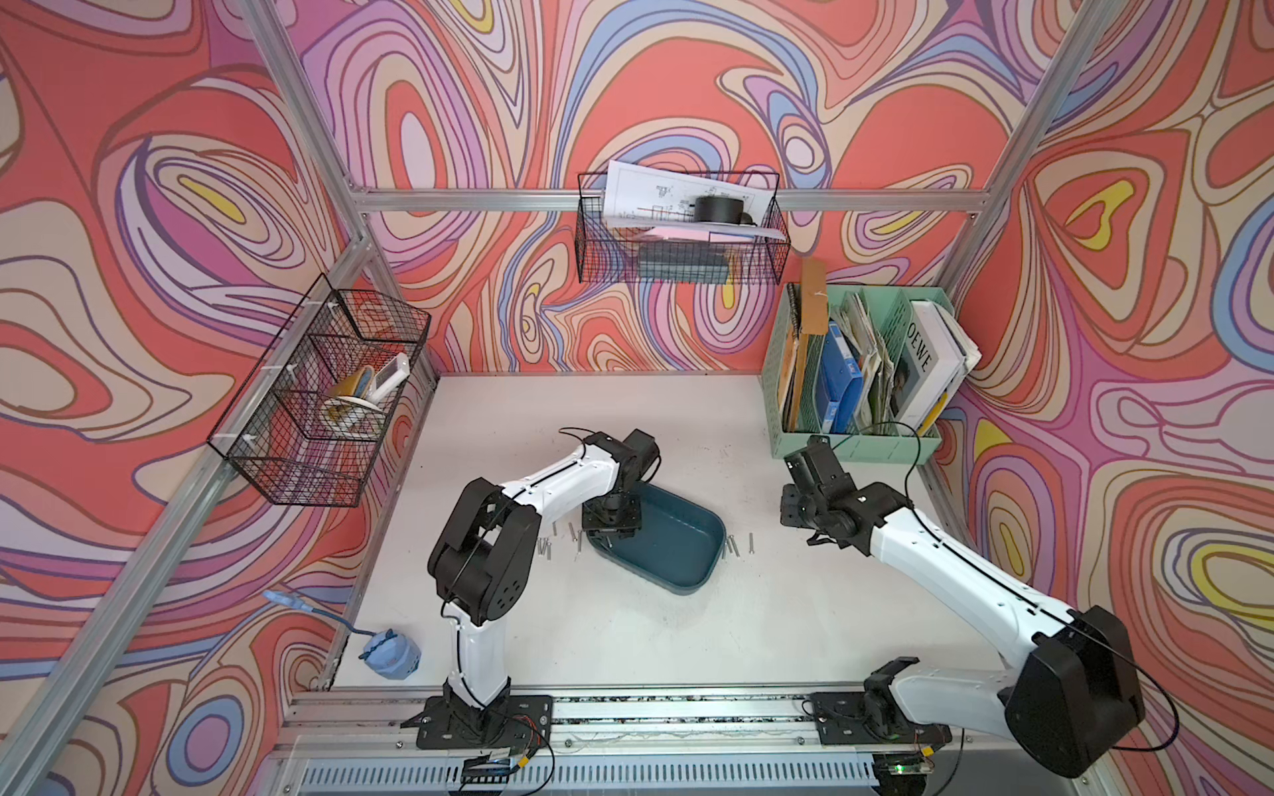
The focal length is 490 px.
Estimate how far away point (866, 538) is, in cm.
57.4
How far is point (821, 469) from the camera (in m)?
0.65
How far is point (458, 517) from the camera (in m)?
0.52
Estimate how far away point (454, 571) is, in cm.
51.1
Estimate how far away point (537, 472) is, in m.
0.58
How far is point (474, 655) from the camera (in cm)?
57.1
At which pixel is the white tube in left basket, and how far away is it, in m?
(389, 378), 0.755 m
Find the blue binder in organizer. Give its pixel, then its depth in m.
(841, 397), 0.955 m
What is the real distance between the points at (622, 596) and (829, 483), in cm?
44.1
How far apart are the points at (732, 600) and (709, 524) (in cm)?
13.9
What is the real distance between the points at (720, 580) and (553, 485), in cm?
46.8
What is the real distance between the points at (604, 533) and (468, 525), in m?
0.34
